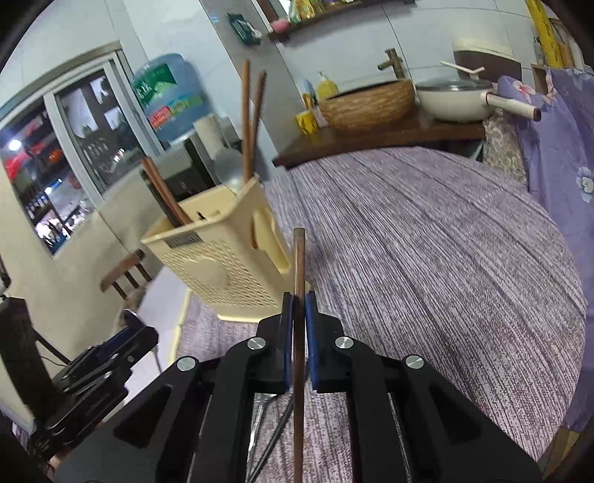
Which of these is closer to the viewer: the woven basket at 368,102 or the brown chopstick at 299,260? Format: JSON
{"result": "brown chopstick"}
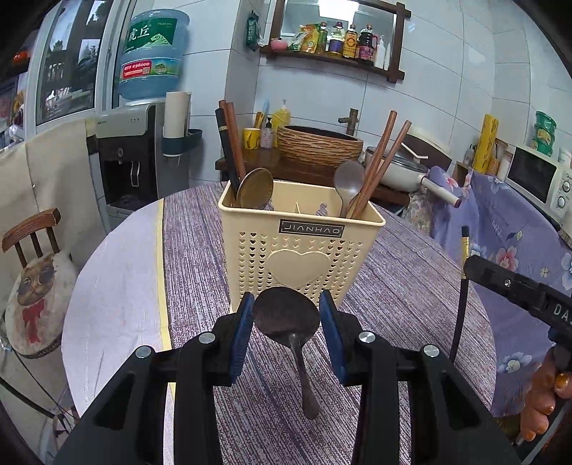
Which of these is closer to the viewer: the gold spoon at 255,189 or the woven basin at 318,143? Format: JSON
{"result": "gold spoon"}
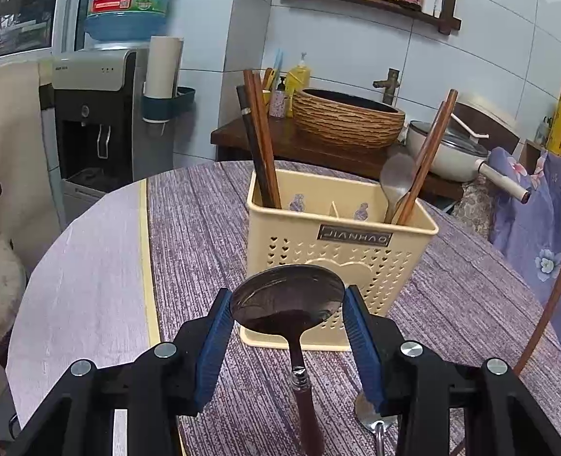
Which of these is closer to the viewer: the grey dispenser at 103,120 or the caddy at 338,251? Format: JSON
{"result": "caddy"}
